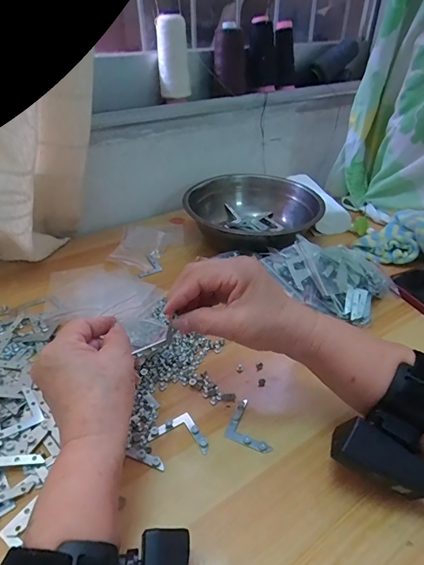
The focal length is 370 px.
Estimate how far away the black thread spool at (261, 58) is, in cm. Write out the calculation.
Edges: (262, 15), (261, 91)
Physical size ≈ 14.3 cm
Apparent size = √((262 − 261)² + (91 − 15)²) = 76 px
Depth = focal length × physical size ÷ apparent size = 370 × 14.3 ÷ 76 = 69.6 cm
